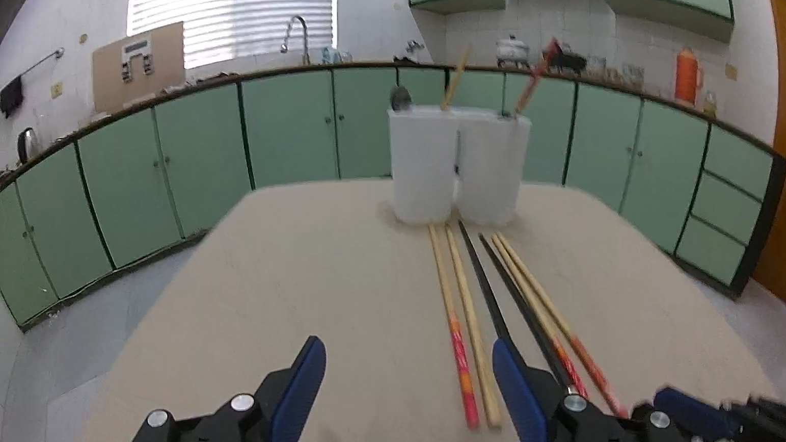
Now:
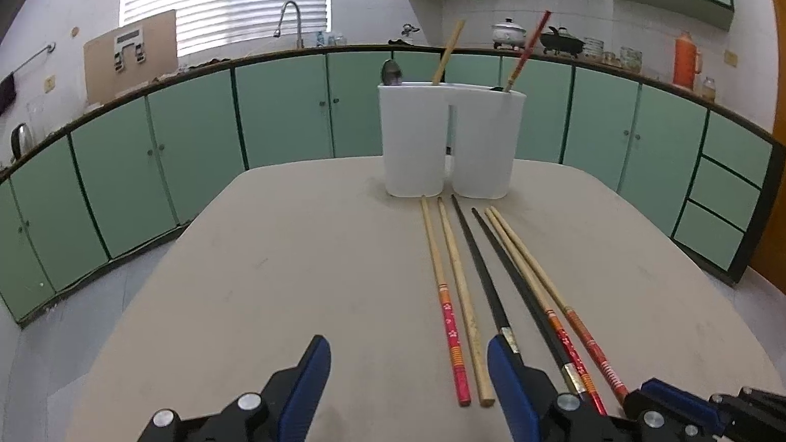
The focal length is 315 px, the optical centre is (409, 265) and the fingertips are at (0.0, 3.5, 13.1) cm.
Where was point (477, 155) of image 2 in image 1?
[484, 181]
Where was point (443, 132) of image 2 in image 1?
[451, 158]
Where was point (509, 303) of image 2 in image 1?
[516, 331]
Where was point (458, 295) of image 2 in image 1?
[467, 324]
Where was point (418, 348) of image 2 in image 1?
[429, 377]
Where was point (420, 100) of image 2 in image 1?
[430, 127]
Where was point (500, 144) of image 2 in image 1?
[507, 169]
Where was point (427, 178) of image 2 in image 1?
[434, 203]
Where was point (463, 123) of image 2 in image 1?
[471, 148]
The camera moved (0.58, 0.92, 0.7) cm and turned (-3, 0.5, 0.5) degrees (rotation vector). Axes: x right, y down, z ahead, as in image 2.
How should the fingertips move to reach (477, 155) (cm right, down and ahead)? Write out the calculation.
In image 1: (484, 181)
Lens distortion: small
Corrected for the turn = (484, 181) rotated by (3, -0.5, -0.5) degrees = (481, 163)
Parallax in y = 163 - 155 = 8 px, too small to triangulate
Depth by eye ≈ 31.0 cm
Right of the camera ≈ 7.1 cm
Down from the camera ≈ -11.5 cm
Offset = (right, down, depth) - fingertips = (7.1, -11.5, 31.0) - (0.0, 3.5, 13.1) = (7.1, -15.0, 17.9) cm
Between the fingers? no
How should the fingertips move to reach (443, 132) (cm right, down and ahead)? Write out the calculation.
In image 1: (451, 158)
Lens distortion: small
Corrected for the turn = (451, 158) rotated by (3, -0.5, -0.5) degrees = (448, 139)
Parallax in y = 139 - 132 = 7 px, too small to triangulate
Depth by eye ≈ 29.7 cm
Right of the camera ≈ 3.4 cm
Down from the camera ≈ -13.5 cm
Offset = (right, down, depth) - fingertips = (3.4, -13.5, 29.7) - (0.0, 3.5, 13.1) = (3.4, -17.0, 16.6) cm
Between the fingers? no
